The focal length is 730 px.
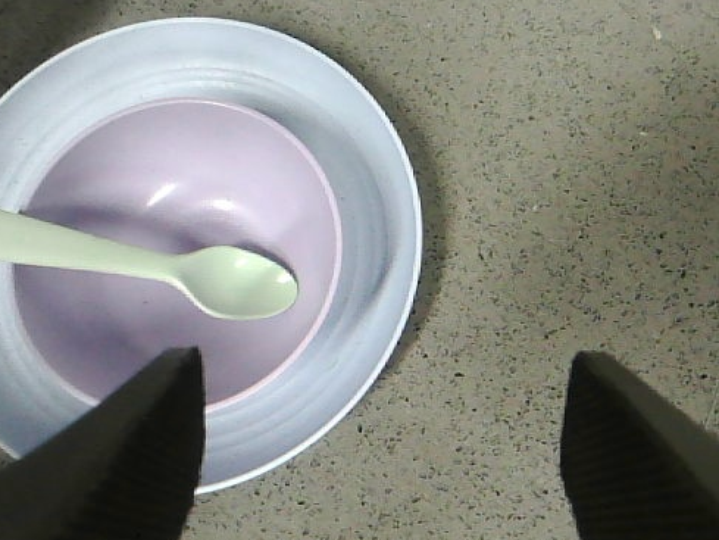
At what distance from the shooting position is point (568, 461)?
0.390ft

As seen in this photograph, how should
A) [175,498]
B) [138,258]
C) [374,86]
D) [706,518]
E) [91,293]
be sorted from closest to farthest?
[706,518] → [175,498] → [138,258] → [91,293] → [374,86]

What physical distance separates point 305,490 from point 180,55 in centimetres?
22.3

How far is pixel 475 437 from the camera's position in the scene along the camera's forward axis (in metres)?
0.34

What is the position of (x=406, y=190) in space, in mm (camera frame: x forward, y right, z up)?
(345, 23, 38)

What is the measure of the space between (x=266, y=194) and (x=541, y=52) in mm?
171

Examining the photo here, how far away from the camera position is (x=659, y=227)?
0.36 m

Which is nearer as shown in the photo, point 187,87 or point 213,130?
point 213,130

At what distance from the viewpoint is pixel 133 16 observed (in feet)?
1.33

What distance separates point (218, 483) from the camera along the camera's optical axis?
306 millimetres

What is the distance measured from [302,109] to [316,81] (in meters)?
0.02

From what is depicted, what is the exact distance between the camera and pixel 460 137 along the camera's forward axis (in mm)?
377

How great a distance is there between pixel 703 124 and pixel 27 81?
34.6 cm

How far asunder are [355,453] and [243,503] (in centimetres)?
5.3

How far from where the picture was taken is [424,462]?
0.34 metres

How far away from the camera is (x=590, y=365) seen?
0.364 ft

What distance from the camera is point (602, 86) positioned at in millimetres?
383

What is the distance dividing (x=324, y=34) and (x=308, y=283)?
15.1cm

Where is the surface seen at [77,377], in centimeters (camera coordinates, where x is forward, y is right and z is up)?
(29.7, -11.0, -4.2)

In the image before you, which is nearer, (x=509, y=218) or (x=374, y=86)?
(x=509, y=218)

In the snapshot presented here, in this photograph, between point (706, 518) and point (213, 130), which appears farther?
point (213, 130)

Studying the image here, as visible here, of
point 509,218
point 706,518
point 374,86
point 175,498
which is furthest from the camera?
point 374,86

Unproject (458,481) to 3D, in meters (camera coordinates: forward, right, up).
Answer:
(0.332, 0.044, -0.094)
